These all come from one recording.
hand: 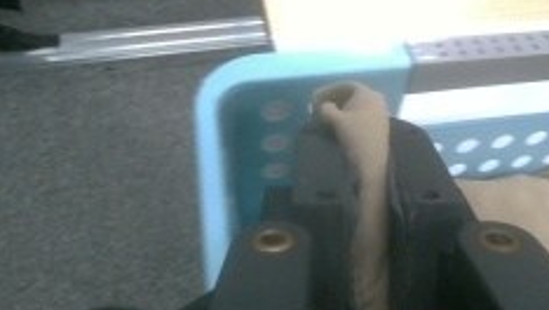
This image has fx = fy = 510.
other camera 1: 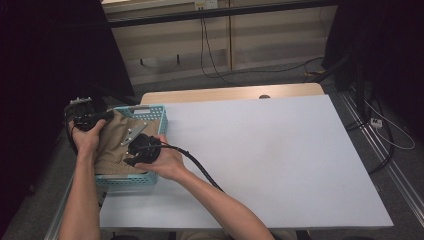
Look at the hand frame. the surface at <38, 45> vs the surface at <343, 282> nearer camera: the surface at <343, 282>
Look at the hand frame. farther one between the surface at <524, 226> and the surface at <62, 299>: the surface at <62, 299>
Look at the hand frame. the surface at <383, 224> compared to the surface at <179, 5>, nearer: the surface at <383, 224>
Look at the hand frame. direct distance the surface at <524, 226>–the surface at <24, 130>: 99.6 centimetres
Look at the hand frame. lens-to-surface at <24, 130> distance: 100.2 centimetres
